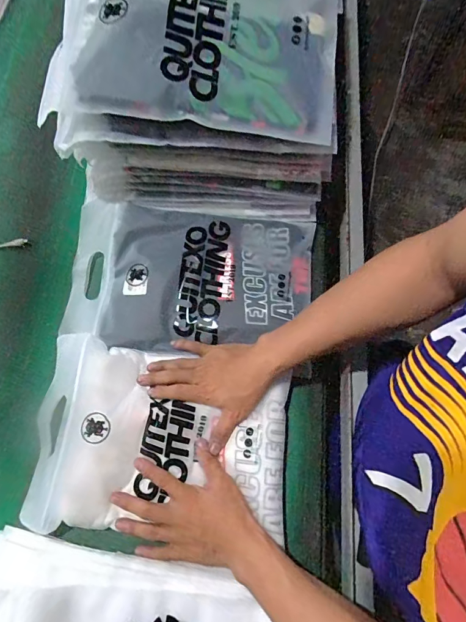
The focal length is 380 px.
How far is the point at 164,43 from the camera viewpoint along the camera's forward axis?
44.8 centimetres

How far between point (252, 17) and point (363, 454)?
53.4 centimetres

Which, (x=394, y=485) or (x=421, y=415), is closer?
(x=421, y=415)

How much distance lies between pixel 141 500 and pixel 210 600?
5.25 inches

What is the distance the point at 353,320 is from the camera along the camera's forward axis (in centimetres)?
42.7

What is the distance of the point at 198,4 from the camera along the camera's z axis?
1.502 ft

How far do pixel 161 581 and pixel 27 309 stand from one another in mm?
426

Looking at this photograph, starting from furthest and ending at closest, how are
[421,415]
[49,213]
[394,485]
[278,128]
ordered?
[49,213] → [278,128] → [394,485] → [421,415]

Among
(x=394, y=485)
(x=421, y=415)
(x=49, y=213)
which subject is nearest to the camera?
(x=421, y=415)

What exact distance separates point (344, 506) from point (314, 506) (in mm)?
39

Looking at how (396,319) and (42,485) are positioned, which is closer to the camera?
(396,319)

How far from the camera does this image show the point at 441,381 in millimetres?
307

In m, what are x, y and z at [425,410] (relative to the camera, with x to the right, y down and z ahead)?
(0.160, 0.084, 0.326)

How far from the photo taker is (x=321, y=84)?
1.525 ft

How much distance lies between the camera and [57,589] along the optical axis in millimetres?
398

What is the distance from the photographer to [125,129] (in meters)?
0.459

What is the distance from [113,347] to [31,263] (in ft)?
0.730

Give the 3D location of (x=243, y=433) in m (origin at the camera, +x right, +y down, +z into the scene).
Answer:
(0.013, 0.158, 0.486)

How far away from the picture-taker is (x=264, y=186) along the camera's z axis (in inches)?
22.12

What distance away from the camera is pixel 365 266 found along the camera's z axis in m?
0.429

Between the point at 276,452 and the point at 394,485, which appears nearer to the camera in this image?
the point at 394,485

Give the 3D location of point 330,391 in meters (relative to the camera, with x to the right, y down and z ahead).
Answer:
(0.135, 0.112, 0.535)

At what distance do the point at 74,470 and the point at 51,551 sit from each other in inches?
3.50
